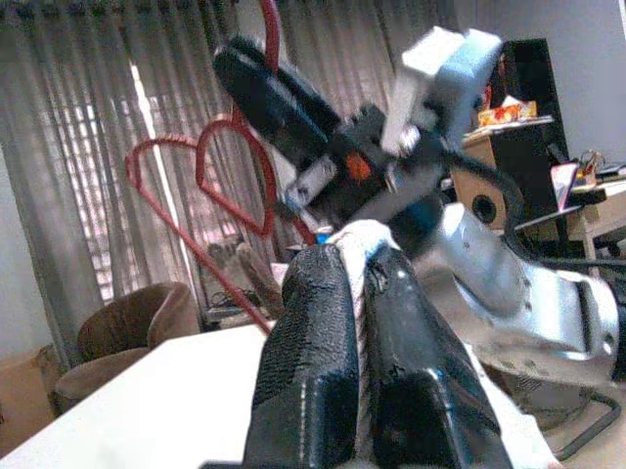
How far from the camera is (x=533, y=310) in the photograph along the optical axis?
221 millimetres

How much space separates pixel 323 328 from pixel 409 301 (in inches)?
0.67

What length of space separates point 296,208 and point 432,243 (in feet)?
0.24

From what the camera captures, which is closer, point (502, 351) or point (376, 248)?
point (376, 248)

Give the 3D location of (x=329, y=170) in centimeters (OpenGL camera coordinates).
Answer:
(0.6, 2.9, -18.7)

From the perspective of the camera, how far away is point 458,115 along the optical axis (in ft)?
0.52

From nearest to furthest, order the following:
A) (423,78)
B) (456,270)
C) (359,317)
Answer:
(359,317) → (423,78) → (456,270)

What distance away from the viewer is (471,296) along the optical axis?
0.21 metres

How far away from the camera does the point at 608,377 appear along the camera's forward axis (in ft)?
0.74

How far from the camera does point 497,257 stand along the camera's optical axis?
0.22 m

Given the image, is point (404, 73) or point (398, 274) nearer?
point (398, 274)

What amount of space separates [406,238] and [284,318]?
148 millimetres

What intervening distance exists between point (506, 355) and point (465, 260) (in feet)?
0.22

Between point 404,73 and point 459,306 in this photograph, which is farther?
point 459,306

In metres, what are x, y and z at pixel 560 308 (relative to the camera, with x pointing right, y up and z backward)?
(0.140, -0.043, -0.227)

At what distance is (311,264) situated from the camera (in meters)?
0.08

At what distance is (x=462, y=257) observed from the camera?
20.6cm

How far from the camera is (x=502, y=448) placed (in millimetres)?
64

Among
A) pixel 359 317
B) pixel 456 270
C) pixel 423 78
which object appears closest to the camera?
pixel 359 317

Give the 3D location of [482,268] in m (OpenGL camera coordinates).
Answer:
(0.089, -0.019, -0.211)

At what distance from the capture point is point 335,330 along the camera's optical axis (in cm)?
6.3

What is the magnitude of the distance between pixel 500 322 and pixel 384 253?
6.24 inches

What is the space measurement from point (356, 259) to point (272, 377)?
31 millimetres
